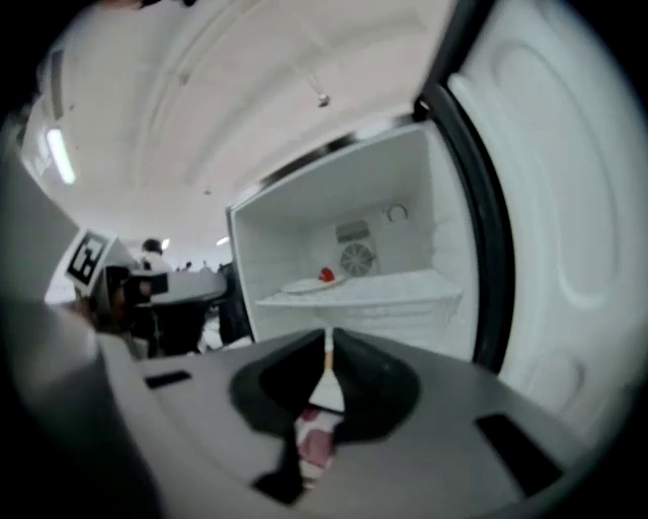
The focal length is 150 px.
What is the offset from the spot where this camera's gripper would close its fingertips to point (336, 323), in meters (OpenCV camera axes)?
(0.035, 0.147, 0.321)

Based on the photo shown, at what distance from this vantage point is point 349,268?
39.4 centimetres

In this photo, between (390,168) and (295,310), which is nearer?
(390,168)

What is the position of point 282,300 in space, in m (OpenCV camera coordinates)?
(-0.083, 0.084, 0.276)

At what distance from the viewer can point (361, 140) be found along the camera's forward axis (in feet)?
0.534

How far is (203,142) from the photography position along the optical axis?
1.960m

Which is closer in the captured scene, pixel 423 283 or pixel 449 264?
pixel 449 264

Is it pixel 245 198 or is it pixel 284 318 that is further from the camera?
pixel 284 318

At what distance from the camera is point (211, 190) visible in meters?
2.936

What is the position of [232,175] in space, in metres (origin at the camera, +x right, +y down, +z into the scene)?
(-2.210, -1.867, 2.994)

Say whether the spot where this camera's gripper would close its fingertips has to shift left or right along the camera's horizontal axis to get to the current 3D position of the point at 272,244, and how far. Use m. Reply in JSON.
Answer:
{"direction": "left", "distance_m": 0.128}

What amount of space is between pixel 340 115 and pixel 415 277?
3.353 meters

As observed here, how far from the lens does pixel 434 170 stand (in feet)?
0.512

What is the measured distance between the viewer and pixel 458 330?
16.3 cm

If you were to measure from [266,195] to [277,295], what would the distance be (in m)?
0.208

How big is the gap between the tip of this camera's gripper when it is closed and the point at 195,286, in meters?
0.122

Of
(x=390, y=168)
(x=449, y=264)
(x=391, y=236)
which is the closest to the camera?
(x=449, y=264)

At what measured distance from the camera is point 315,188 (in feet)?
0.814

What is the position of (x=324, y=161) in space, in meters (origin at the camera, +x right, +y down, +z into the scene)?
(-0.003, -0.127, 0.187)

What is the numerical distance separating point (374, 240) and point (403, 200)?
12.1 centimetres

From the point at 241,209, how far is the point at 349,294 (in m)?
0.258

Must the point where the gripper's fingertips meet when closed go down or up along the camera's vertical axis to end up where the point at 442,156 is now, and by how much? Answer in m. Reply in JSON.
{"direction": "up", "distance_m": 0.162}

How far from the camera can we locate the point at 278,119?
206.3 centimetres

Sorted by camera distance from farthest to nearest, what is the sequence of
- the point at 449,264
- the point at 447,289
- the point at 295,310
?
1. the point at 295,310
2. the point at 449,264
3. the point at 447,289

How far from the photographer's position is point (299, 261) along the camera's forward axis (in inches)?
17.56

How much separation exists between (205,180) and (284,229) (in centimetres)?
391.9

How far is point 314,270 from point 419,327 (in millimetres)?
326
